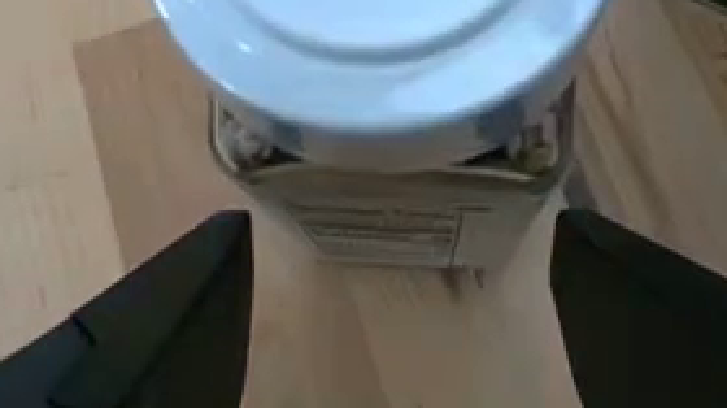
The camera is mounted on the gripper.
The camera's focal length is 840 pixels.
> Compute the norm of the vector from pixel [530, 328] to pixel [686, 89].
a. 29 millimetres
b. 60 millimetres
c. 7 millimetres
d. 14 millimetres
b.
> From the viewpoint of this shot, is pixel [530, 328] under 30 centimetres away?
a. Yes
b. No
a.
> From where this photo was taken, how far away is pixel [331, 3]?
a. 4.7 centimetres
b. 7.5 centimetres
b.
